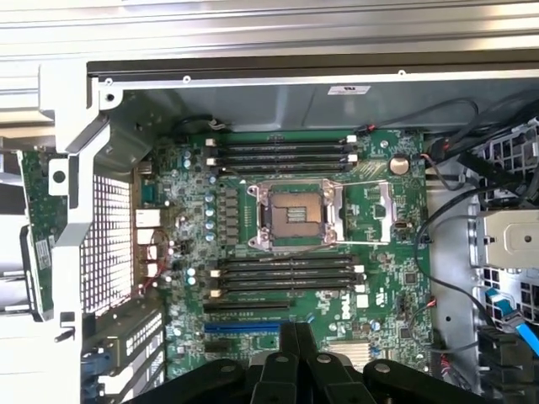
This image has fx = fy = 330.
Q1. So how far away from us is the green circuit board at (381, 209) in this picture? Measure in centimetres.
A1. 35.9 cm

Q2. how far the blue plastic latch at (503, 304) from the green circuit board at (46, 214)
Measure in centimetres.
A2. 40.3 cm

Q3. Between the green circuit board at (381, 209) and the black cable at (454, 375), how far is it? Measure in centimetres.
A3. 18.8 cm

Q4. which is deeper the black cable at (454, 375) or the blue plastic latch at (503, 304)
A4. The black cable

